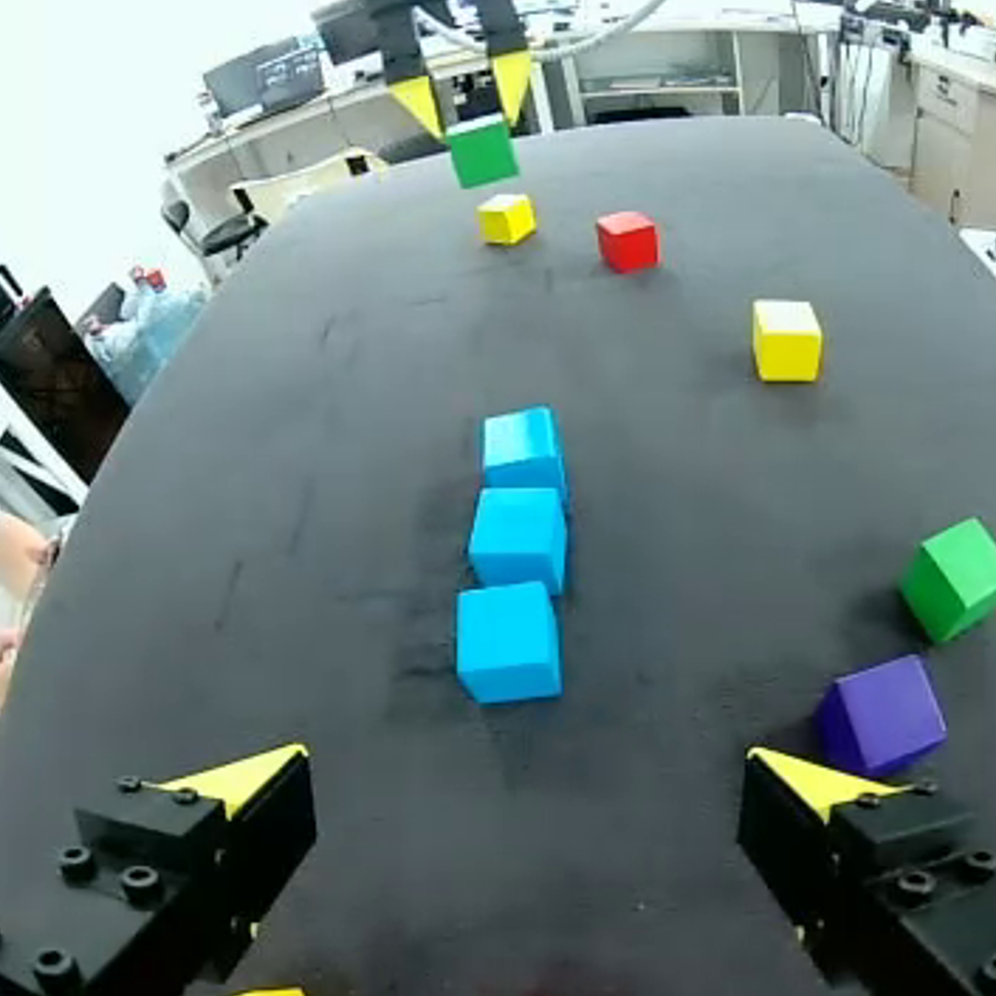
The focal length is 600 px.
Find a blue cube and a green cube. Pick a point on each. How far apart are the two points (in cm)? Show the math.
Blue cube: at (506, 624), depth ≈ 19.1 cm
Green cube: at (957, 582), depth ≈ 16.3 cm
Difference across the image ≈ 15.4 cm
Depth difference = 19.1 - 16.3 = 2.8 cm
Total distance = √(difference across the image² + depth difference²) = √(15.4² + 2.8²) = 15.7 cm
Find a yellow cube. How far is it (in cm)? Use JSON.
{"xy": [788, 337], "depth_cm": 25.2}
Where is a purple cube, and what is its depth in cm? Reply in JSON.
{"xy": [876, 718], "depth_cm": 14.6}
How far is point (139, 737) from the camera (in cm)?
22.4
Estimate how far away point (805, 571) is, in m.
0.21
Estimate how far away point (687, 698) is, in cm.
19.4
